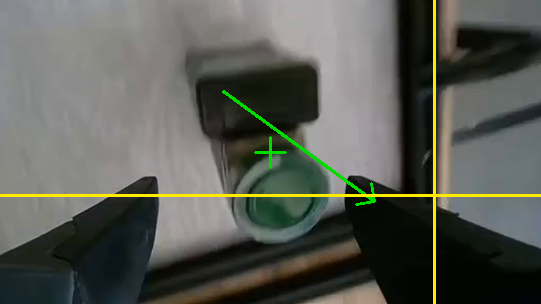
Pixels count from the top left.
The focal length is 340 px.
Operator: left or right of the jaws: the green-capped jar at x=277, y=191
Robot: right
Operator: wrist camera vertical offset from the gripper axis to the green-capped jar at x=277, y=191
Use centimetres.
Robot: down: 1.9
